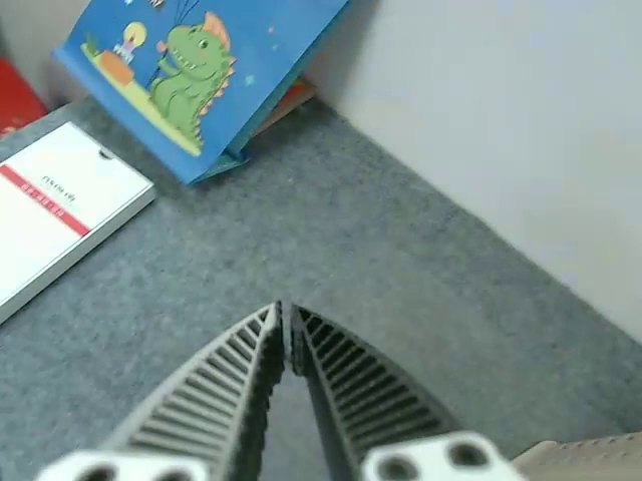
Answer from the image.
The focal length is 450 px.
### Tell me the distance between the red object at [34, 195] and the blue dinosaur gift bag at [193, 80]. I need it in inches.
6 inches

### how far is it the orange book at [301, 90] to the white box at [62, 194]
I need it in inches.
11 inches

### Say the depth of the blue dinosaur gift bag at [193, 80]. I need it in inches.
16 inches

